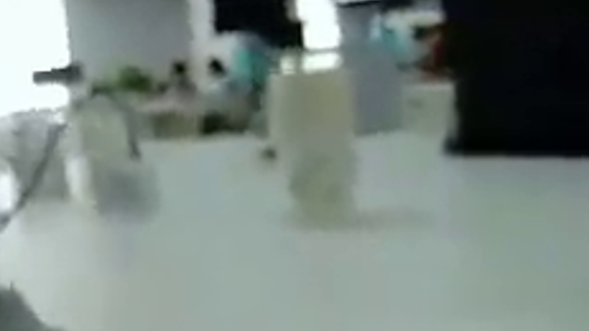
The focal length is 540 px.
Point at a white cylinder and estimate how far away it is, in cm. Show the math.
Pixel: (312, 105)
Edges: (309, 72), (320, 216)
Size in the image = sqrt((320 - 309)**2 + (216 - 72)**2) = 144 px
True size ~ 12.4 cm
Distance = focal length * true size / size in the image = 540 * 12.4 / 144 = 46.5 cm
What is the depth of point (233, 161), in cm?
88.9
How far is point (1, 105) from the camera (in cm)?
495.6
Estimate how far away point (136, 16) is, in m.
6.209
